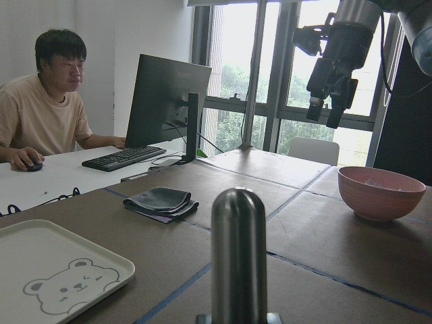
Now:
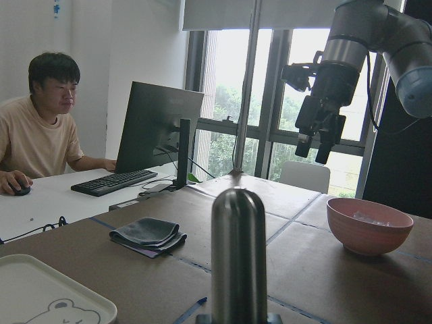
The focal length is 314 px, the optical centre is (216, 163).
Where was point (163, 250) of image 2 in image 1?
[176, 216]
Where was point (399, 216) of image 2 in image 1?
[411, 182]
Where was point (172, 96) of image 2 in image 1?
[179, 69]
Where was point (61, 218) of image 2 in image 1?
[75, 189]
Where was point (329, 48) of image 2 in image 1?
[341, 9]
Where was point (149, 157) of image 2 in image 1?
[158, 132]
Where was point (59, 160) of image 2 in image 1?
[68, 138]
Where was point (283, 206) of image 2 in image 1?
[293, 178]
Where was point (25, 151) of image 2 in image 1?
[36, 129]
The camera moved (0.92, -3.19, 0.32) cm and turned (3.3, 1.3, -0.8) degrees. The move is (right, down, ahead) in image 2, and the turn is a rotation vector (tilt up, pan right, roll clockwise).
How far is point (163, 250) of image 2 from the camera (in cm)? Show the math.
Same point in image 1: (176, 216)
Lens distortion: small
Without the rotation = (176, 216) rotated by (-3.3, -1.3, 0.8) degrees = (167, 234)
Shift in y = 234 - 250 = -16 px
Pixels from centre = 234 - 163 = 71 px
Depth = (focal length * move down - pixels from centre * move ahead) / shift = (314 * (-3.19) - 71 * 0.32) / (-16) = (-1001.66 - 22.72) / (-16) = -1024.38 / (-16) = 64.0 cm
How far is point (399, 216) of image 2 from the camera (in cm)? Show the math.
Same point in image 1: (411, 182)
Lens distortion: small
Without the rotation = (411, 182) rotated by (-3.3, -1.3, 0.8) degrees = (402, 203)
Shift in y = 203 - 216 = -13 px
Pixels from centre = 203 - 163 = 40 px
Depth = (focal length * move down - pixels from centre * move ahead) / shift = (314 * (-3.19) - 40 * 0.32) / (-13) = (-1001.66 - 12.8) / (-13) = -1014.46 / (-13) = 78.0 cm
